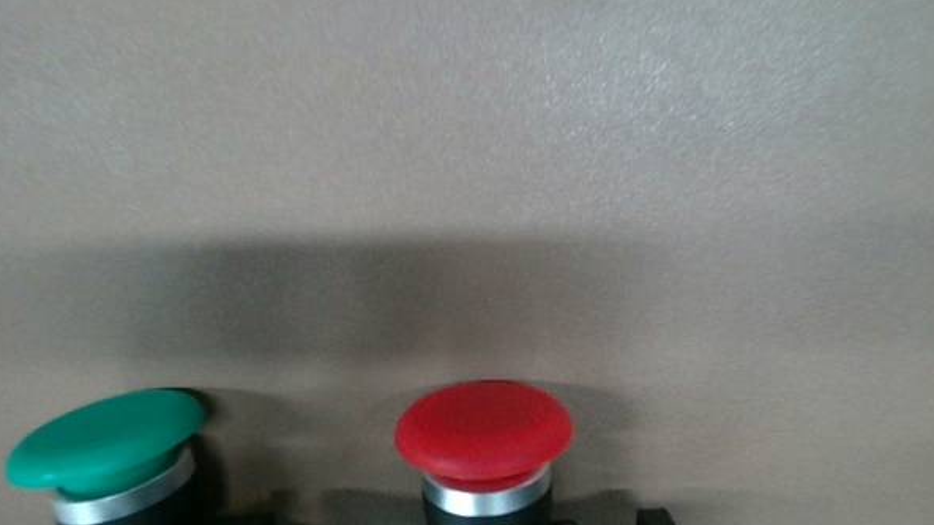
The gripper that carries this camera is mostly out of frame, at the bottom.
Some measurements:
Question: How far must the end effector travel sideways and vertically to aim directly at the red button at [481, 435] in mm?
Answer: 7 mm right / 34 mm up

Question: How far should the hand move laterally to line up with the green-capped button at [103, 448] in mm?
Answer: 76 mm left

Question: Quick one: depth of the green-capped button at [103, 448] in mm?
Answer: 133 mm

